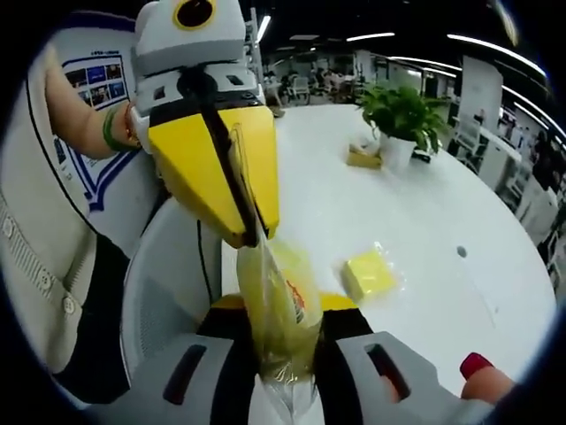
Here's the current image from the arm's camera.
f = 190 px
Using depth, how far is the spot at (405, 142) from the spot at (348, 69), in inches? Round it.
208 inches
Estimate depth: the spot at (340, 250). [inches] Round it.
16 inches
What's the range from the camera to the spot at (441, 160), in inches? Round it.
27 inches
